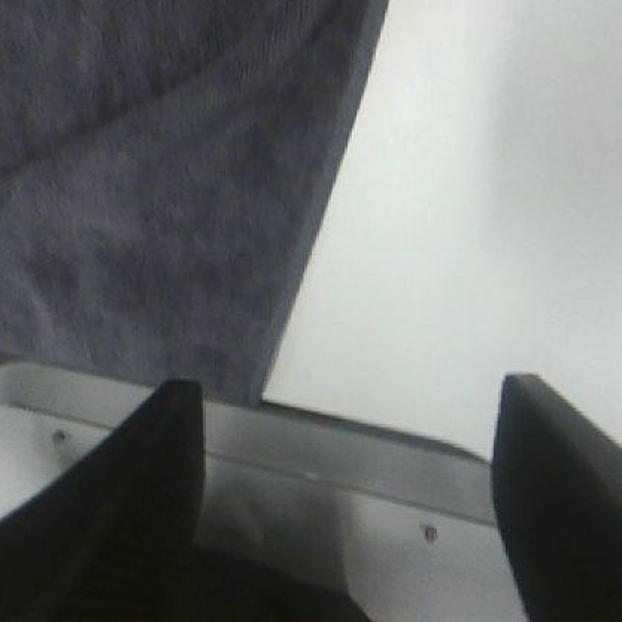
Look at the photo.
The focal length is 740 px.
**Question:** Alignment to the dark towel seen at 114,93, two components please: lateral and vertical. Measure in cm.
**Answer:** 7.3 left, 2.9 up

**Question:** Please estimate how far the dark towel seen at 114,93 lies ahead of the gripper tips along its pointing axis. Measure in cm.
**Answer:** 14.6

